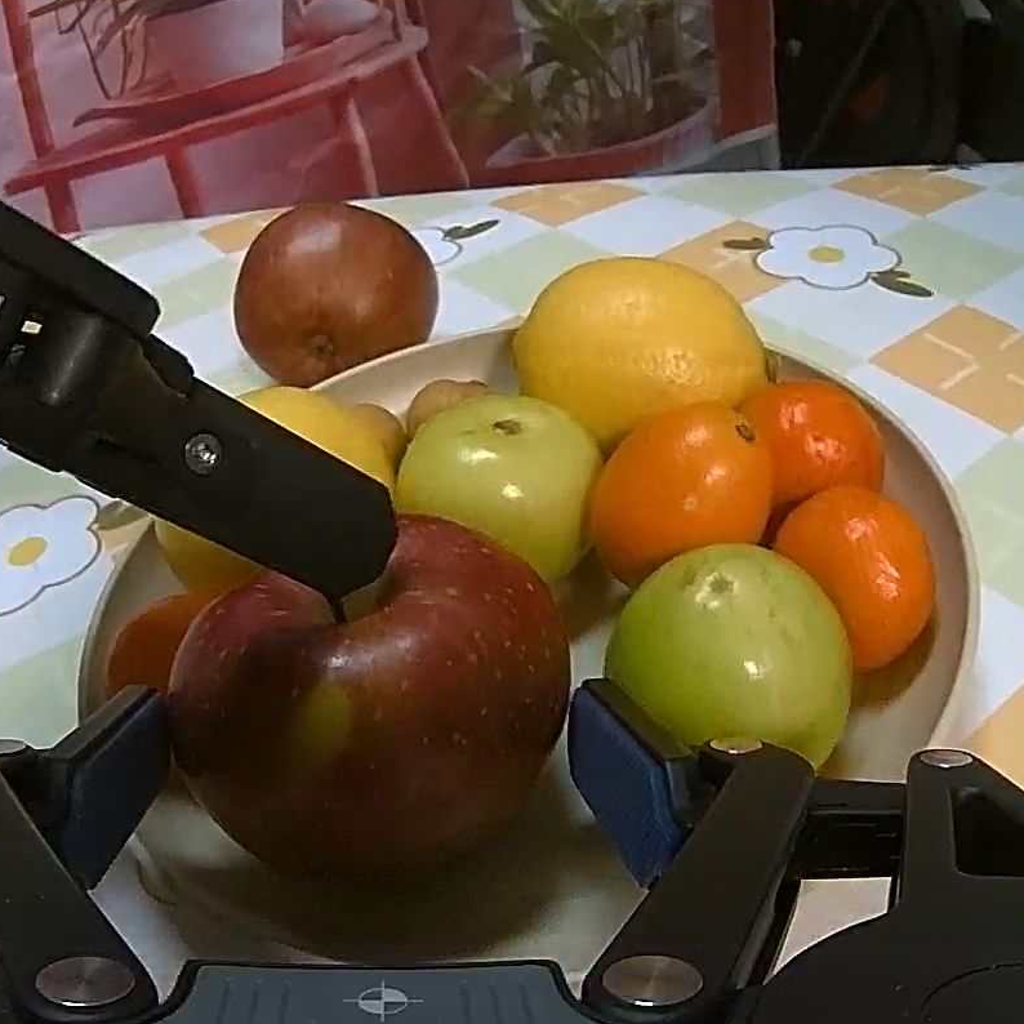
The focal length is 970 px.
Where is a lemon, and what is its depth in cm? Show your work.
Location: (619, 343)
Opposite edges: (520, 384), (740, 304)
Size in the image = √((740 − 520)² + (384 − 304)²) = 234 px
Actual size ≈ 5.7 cm
Depth = focal length × actual size ÷ size in the image = 970 × 5.7 ÷ 234 = 23.6 cm
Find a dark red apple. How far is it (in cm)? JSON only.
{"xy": [375, 744], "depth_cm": 12.3}
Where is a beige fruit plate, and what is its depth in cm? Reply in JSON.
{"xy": [547, 890], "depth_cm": 15.6}
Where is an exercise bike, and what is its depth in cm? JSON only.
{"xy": [884, 63], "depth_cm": 103.8}
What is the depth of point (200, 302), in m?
0.42
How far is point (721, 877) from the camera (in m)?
0.07
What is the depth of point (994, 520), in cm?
20.2
